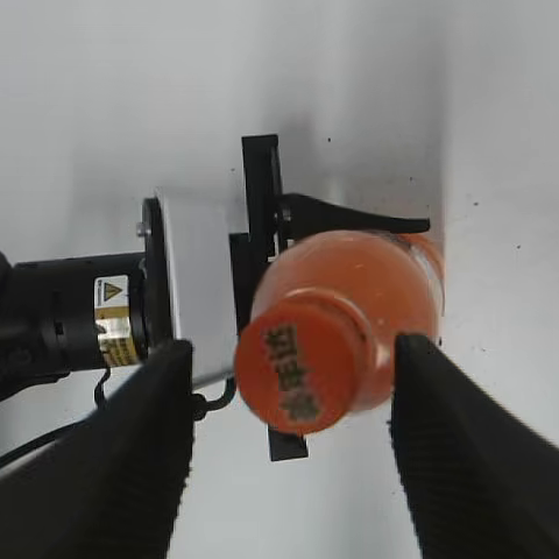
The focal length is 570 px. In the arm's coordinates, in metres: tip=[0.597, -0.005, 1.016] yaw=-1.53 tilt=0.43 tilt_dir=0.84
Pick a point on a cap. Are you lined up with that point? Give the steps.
Cap: at (304, 374)
Where the gripper would land: (294, 377)
Gap right in the image ≈ 0.002 m
Gap up in the image ≈ 0.001 m
Image right, in the arm's axes = (cos(yaw), sin(yaw)) = (cos(-1.53), sin(-1.53)) = (0.041, -0.999)
Image up, in the arm's axes = (-sin(yaw), cos(yaw)) = (0.999, 0.041)
Move = gap right × image right + gap up × image up = 0.002 × (0.041, -0.999) + 0.001 × (0.999, 0.041) = (0.001, -0.002) m
Target = tip + move = (0.597, -0.005) + (0.001, -0.002) = (0.598, -0.007) m
Distance to move = √(0.001² + (-0.002)²) = 0.002 m
Lined up (within 0.02 m)? 0.002 < 0.02, so yes
